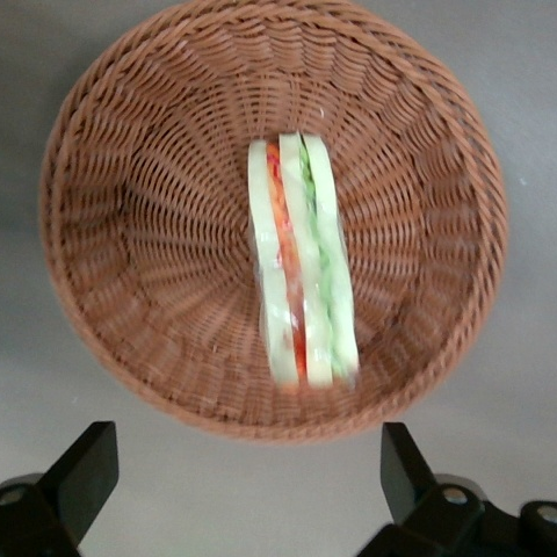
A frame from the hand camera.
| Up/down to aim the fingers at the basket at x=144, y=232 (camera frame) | Up |
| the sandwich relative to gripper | Right 20 millimetres; up 47 millimetres; forward 91 millimetres |
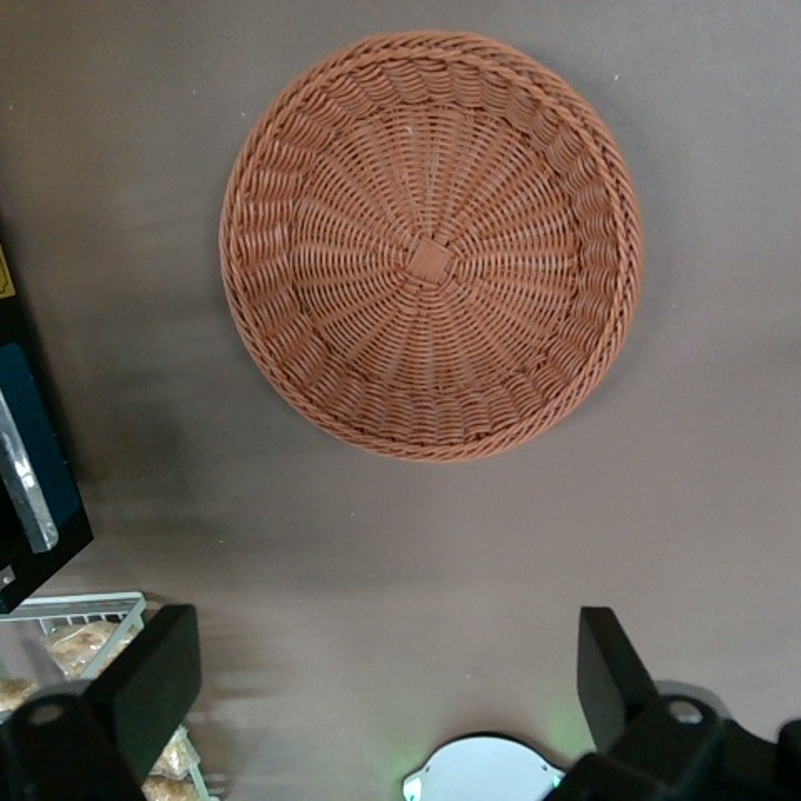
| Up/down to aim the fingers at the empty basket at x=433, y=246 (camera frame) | Up |
